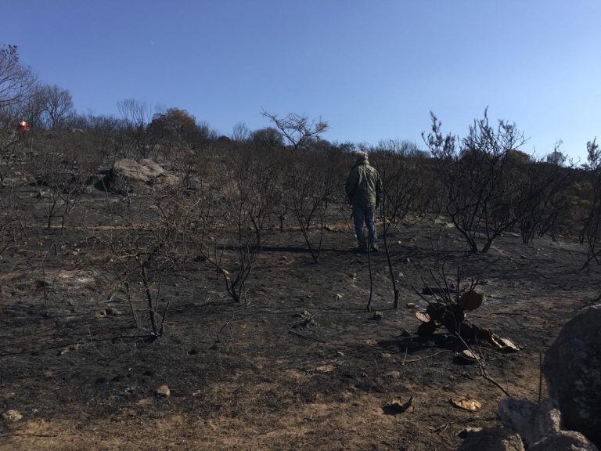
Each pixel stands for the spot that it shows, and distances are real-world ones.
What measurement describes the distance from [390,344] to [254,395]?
1271mm

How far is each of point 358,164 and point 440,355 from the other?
168 inches

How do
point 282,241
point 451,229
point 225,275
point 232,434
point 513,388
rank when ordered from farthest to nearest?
point 451,229
point 282,241
point 225,275
point 513,388
point 232,434

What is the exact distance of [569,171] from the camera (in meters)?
11.0

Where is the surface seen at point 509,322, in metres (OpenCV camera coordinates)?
(1.93, 0.89, 4.58)

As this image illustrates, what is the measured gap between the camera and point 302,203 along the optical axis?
27.6 ft

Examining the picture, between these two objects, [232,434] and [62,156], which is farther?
[62,156]

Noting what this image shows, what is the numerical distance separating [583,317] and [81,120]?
3126 cm

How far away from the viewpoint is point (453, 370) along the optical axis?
3377 millimetres

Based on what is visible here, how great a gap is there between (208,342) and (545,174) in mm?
9251

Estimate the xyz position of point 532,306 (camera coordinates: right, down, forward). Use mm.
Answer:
(2442, 852, 5238)

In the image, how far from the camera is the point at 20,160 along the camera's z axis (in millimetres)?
13172

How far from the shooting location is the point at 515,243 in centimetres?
893

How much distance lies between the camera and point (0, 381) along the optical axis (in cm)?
300

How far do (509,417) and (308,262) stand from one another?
4504mm

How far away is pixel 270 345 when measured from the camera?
12.3 feet

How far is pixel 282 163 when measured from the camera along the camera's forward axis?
499 inches

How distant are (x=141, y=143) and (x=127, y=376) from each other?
63.6 feet

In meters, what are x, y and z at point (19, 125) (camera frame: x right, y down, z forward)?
(-6.40, -2.27, 11.32)

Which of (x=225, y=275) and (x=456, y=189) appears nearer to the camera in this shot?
(x=225, y=275)

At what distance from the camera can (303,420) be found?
2678 millimetres

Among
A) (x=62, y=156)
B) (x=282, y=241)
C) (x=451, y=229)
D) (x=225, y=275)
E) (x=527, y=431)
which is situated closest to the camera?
(x=527, y=431)

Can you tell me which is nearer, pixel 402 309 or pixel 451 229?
pixel 402 309
